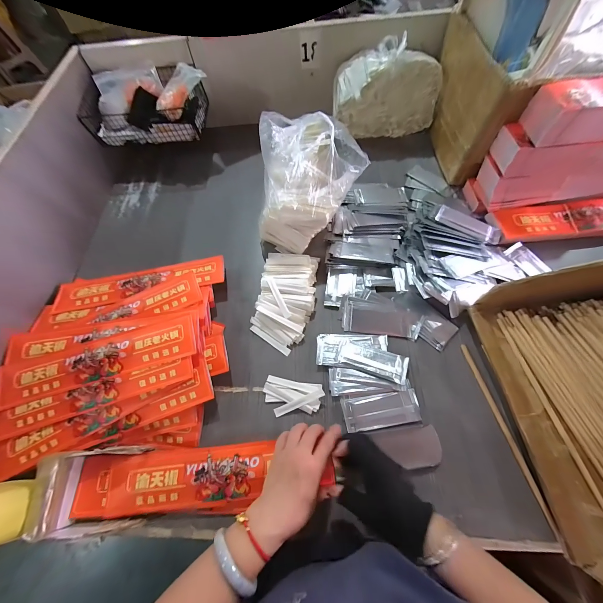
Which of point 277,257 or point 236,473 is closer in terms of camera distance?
point 236,473

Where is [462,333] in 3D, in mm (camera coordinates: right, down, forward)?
(297, 60, 472)

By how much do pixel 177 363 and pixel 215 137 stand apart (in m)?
0.601

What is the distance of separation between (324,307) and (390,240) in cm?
20.3

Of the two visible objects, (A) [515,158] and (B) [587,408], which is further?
(A) [515,158]

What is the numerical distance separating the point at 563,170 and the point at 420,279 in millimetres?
361

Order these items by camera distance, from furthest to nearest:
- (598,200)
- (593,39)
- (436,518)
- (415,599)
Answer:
(598,200), (593,39), (436,518), (415,599)

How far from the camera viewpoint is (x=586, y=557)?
0.318 m

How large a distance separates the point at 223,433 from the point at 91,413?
0.692ft

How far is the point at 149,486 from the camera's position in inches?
14.93

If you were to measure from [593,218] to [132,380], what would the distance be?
3.047ft

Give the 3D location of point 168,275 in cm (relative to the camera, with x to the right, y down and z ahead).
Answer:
(-27.2, -5.3, 52.5)

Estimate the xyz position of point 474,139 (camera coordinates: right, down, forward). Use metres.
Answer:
(0.354, -0.333, 0.525)

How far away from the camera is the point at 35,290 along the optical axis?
0.515 metres

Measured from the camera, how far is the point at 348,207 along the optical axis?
59.3 cm

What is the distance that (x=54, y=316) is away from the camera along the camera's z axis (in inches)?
19.59

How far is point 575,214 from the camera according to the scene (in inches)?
21.01

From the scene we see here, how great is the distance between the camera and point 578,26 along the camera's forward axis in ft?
1.432

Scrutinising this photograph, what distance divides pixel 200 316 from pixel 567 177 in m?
0.756

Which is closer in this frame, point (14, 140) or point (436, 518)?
point (436, 518)

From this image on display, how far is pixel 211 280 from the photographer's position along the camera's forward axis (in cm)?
51.4

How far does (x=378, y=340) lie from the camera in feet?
1.547

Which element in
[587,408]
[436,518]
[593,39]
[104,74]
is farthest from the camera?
[104,74]
